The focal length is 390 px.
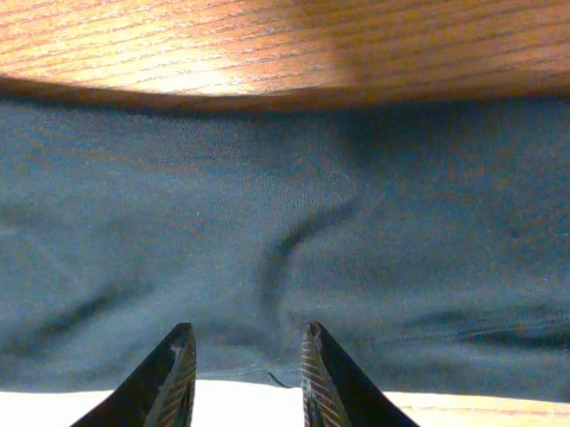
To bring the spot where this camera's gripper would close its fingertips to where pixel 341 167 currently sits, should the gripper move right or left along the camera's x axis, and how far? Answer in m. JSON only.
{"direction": "right", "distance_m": 0.030}

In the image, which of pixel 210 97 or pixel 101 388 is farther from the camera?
pixel 101 388

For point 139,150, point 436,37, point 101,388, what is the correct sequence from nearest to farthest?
point 436,37, point 139,150, point 101,388

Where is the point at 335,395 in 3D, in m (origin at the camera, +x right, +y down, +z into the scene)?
(0.008, 0.031, 0.065)

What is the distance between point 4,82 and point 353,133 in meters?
0.135

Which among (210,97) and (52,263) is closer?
(210,97)

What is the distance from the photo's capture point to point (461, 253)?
0.163 m

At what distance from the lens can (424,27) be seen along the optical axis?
0.417 ft

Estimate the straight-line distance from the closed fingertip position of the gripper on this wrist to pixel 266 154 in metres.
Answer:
0.078

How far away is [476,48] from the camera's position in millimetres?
129

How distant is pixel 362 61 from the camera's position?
0.433 ft

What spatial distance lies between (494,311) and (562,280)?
0.092 feet

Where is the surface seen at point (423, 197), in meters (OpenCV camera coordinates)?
(0.053, -0.006, 0.153)

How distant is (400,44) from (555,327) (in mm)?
140

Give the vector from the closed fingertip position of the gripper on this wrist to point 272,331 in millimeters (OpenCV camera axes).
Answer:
(3, 23, 92)

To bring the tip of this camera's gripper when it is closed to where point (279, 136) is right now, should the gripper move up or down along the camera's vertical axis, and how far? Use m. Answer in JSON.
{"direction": "up", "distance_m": 0.063}

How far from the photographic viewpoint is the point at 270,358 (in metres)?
0.195

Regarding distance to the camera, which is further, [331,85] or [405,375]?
[405,375]

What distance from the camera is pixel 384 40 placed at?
0.129 meters

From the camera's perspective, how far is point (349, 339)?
187 mm

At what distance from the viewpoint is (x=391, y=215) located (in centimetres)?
15.7

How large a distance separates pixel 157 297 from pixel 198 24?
0.399ft

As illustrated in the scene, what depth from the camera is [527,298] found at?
0.172 metres

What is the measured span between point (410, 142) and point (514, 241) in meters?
0.060

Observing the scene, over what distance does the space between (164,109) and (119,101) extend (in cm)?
1.8

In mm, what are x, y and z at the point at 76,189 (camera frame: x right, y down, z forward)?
(-89, -10, 157)

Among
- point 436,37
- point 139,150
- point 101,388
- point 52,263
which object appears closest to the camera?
point 436,37
